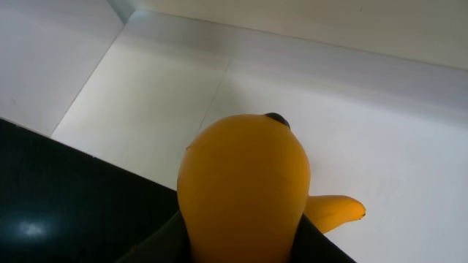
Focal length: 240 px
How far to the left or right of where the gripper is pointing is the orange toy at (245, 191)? Right 0.6 cm.
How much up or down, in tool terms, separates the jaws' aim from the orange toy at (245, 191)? Up 2.7 cm.
